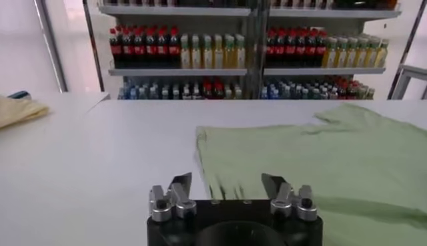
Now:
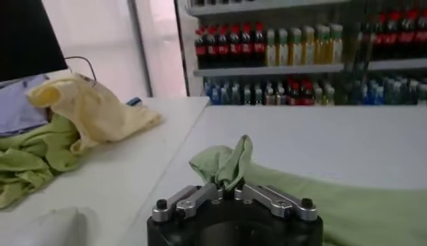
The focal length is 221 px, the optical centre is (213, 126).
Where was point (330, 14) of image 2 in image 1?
[238, 26]
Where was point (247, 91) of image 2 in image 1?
[165, 92]
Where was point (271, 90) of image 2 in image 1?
[187, 91]
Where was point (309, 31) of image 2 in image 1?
[217, 39]
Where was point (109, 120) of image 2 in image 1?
out of view
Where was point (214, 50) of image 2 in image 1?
[130, 50]
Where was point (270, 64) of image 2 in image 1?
[184, 66]
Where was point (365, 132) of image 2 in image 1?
[227, 119]
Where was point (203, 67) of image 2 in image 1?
[120, 67]
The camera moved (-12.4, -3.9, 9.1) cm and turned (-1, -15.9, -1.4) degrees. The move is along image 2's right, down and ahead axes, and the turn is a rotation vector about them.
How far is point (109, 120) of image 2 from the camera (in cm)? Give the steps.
Match in image 1: out of view, so can't triangulate
Estimated depth ≈ 50.3 cm
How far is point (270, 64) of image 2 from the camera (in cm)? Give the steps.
Match in image 1: (184, 66)
Lens distortion: small
With the camera's turn undone = (184, 66) rotated by (1, 15.9, 1.4) degrees = (247, 62)
Shift in x = 247 − 270 = -23 px
Pixels from centre = 247 − 213 = 34 px
Depth = (focal length × move right − pixels from centre × move ahead) / shift = (221 × (-12.4) − 34 × 9.1) / (-23) = (-2740.4 − 309.4) / (-23) = -3049.8 / (-23) = 132.6 cm
